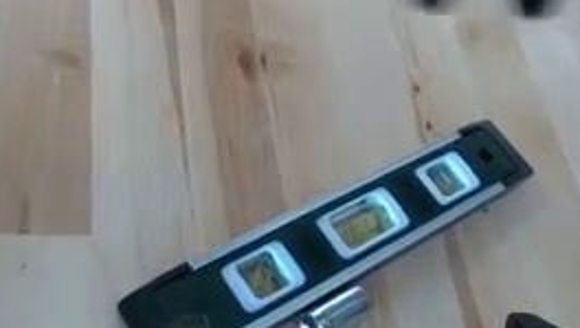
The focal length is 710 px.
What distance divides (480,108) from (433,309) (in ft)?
0.458

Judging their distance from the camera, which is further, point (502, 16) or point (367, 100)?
point (502, 16)

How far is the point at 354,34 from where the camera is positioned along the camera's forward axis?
41.9 cm

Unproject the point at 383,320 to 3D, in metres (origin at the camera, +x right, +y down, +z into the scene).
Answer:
(0.042, 0.070, 0.314)

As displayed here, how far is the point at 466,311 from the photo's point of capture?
1.077 feet

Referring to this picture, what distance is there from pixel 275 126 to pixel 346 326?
0.111 m

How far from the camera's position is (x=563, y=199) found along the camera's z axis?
0.390 meters

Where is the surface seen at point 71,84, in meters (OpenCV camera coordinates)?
(-0.103, -0.037, 0.341)

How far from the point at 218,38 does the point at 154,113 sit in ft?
0.213

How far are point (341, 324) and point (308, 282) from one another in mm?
23

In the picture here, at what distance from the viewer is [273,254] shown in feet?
0.992

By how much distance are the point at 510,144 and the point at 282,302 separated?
18.5cm

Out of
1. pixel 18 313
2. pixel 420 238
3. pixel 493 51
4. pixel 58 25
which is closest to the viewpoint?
pixel 18 313

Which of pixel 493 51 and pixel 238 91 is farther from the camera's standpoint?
pixel 493 51

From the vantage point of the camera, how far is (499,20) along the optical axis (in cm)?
46.9

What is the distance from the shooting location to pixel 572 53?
1.547 ft

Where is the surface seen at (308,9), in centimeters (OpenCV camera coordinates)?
(1.1, -8.8, 42.0)

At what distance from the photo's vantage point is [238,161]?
0.342m

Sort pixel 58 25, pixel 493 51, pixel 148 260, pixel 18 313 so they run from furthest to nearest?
pixel 493 51
pixel 58 25
pixel 148 260
pixel 18 313

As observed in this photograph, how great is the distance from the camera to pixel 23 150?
12.30 inches

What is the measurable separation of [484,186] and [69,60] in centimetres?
21.3

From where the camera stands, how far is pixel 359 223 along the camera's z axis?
1.065 feet
